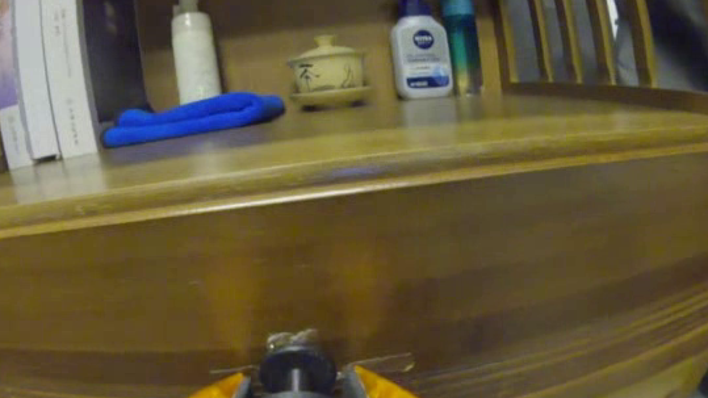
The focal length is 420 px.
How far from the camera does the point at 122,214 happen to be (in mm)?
115

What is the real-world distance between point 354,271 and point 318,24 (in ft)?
1.284

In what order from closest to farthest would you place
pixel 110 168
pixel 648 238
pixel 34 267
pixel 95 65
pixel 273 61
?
1. pixel 34 267
2. pixel 648 238
3. pixel 110 168
4. pixel 95 65
5. pixel 273 61

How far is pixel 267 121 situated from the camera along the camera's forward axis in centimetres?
33.3

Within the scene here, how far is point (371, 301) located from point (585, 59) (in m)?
0.326

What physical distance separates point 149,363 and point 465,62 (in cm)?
44.8

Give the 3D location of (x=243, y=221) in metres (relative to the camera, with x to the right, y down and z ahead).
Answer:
(-0.031, 0.007, 0.117)

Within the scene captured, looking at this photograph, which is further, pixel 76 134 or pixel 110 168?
pixel 76 134

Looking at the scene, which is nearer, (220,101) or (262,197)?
(262,197)

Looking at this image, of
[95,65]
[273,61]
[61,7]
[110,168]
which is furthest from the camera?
[273,61]

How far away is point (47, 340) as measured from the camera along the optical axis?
0.386 feet

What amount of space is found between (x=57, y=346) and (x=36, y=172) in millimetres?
157

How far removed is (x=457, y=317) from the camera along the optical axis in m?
0.136

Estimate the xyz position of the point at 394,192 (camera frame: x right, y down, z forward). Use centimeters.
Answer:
(1.2, -0.2, 12.1)

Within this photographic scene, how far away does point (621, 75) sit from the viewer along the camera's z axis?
269mm

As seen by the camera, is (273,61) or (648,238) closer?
(648,238)

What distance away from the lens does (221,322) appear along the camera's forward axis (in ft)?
0.409

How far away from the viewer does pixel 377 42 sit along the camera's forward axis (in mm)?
443

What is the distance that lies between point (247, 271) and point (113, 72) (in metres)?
0.322

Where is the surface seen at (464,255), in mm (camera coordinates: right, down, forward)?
(35, 20, 130)

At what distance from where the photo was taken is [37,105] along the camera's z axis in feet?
0.875

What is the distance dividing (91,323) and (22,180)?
137 mm

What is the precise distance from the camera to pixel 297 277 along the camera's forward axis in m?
0.124
